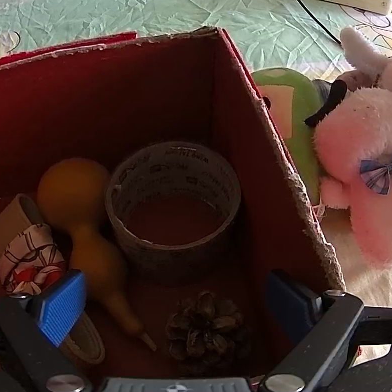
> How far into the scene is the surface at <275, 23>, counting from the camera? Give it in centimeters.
About 40.3 cm
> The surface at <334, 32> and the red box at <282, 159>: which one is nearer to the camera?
The red box at <282, 159>
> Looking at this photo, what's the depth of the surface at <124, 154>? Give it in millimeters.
About 252 mm
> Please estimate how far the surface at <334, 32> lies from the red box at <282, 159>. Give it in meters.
About 0.341 m
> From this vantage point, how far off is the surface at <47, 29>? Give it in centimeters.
About 40.3 cm
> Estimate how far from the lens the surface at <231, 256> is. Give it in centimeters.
About 23.1 cm
